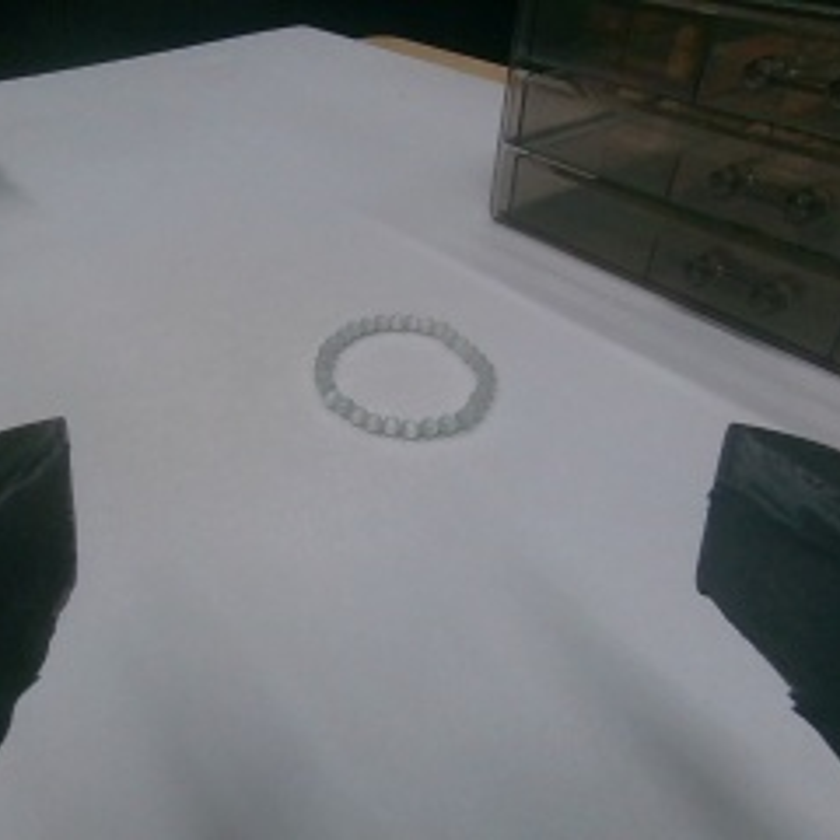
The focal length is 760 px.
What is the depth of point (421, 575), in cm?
19.3
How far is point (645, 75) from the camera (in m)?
0.268
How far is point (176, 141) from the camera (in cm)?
44.9
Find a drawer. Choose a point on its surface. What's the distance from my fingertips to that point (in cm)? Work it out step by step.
Where the fingertips would meet: pixel (370, 463), depth ~ 11.2 cm
Drawer: pixel (789, 302), depth ~ 25.5 cm
Forward = object depth - fingertip depth = 25.5 - 11.2 = 14.3 cm
Right of the fingertips ~ 15.3 cm
Down from the fingertips ~ -4.6 cm
Distance = sqrt(forward**2 + right**2 + down**2) = sqrt(14.3**2 + 15.3**2 + (-4.6)**2) = 21.4 cm
